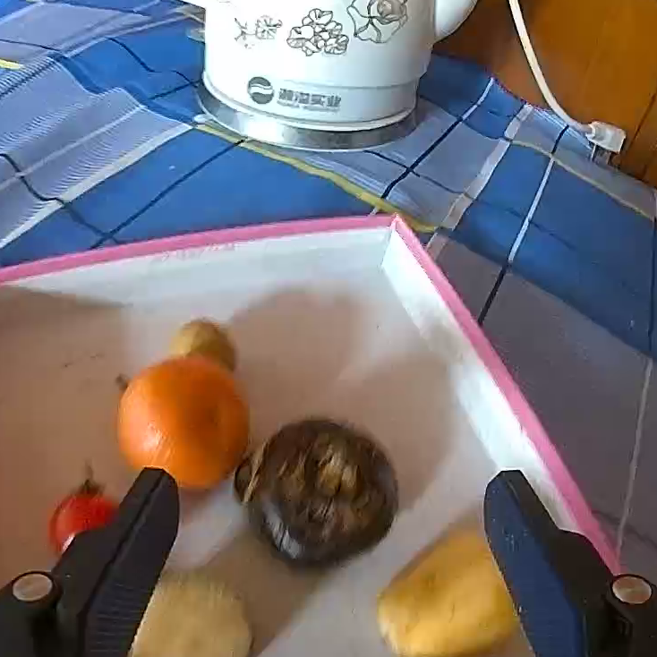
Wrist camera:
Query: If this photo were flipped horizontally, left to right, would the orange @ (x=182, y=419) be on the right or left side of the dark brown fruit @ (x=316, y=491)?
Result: Right.
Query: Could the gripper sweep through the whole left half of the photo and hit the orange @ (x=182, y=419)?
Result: Yes.
